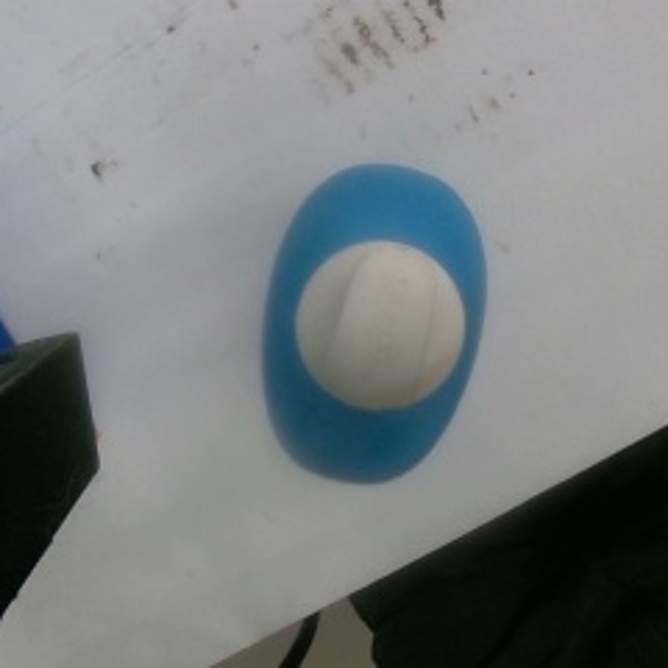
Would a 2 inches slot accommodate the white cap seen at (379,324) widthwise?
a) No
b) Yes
b
